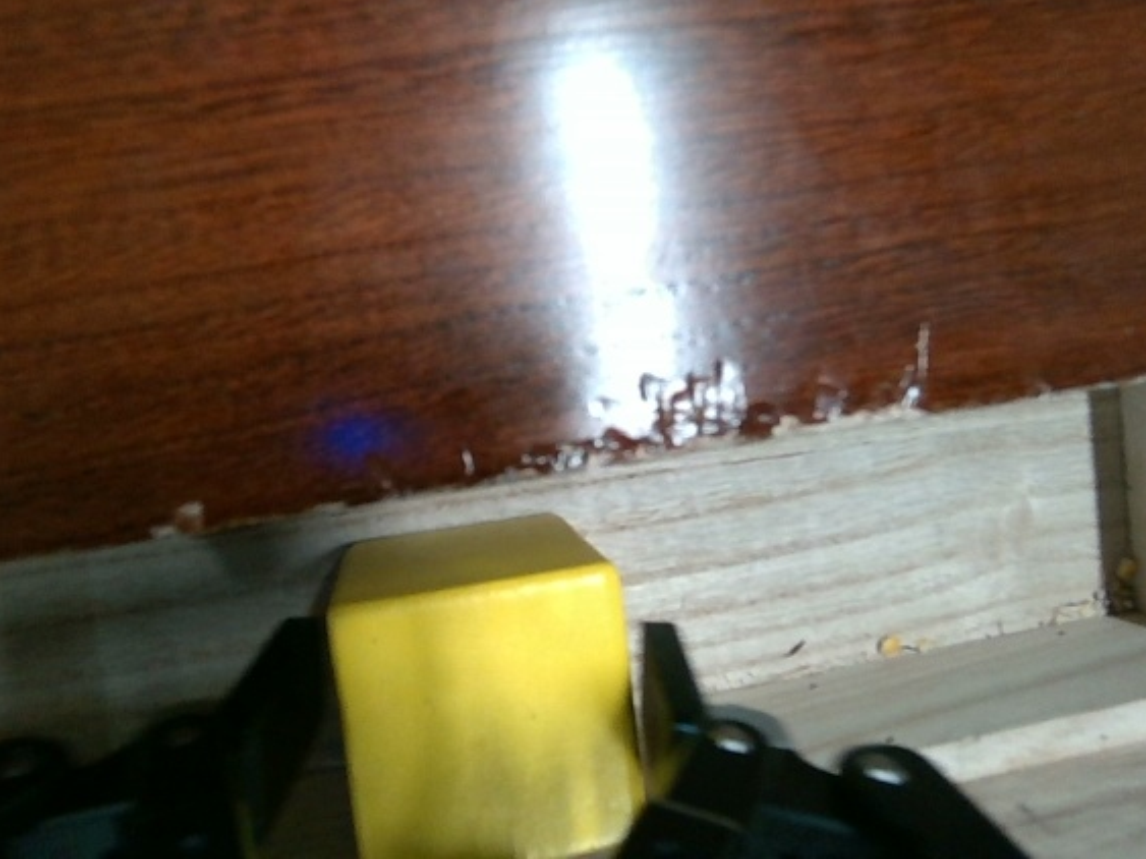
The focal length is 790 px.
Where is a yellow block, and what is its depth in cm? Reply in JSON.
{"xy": [477, 636], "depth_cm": 13.2}
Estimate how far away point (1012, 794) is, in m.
0.152
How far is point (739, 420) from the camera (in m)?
0.097
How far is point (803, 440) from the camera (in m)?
0.192
